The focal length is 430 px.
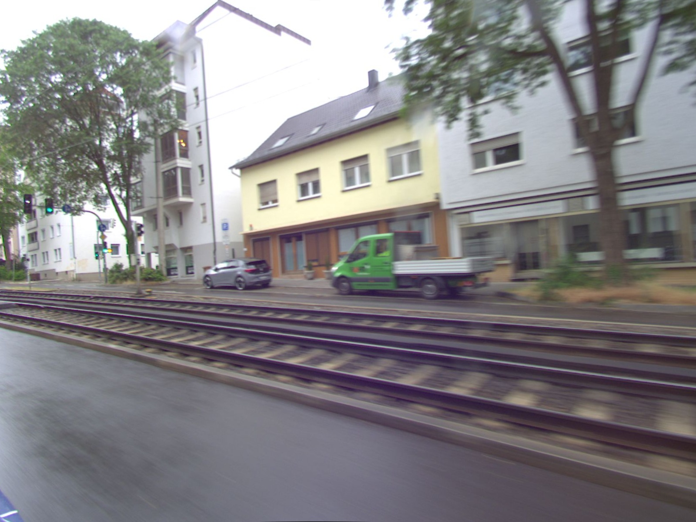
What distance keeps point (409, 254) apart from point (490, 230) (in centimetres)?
895

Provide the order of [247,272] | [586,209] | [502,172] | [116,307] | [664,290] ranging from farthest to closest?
[247,272]
[502,172]
[586,209]
[116,307]
[664,290]

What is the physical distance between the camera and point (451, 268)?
45.8ft

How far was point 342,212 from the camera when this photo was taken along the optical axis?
897 inches

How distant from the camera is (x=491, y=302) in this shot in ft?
45.5

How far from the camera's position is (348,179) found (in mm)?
23368

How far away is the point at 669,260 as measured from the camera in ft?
48.6

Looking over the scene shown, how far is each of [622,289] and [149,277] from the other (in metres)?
26.0

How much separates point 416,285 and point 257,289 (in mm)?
10206

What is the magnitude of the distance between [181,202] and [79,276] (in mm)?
23049

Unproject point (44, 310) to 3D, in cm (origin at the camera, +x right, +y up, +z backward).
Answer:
(-1058, -168, -1444)

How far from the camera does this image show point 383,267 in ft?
51.2

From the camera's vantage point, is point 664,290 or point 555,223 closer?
point 664,290

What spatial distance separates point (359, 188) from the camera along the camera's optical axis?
2211cm

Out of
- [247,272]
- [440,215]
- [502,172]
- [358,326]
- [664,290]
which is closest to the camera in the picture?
[358,326]

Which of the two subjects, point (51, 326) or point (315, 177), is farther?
point (315, 177)

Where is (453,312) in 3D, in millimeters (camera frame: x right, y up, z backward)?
(2721, -1279, -11436)

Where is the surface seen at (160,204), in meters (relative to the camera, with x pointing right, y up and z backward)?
(-12.85, 3.76, -28.94)

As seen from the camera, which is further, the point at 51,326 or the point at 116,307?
the point at 116,307

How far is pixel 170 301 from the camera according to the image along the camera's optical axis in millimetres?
16242

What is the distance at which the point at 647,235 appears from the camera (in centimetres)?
1506

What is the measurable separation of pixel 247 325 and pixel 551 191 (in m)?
12.6

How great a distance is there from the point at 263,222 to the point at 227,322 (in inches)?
681
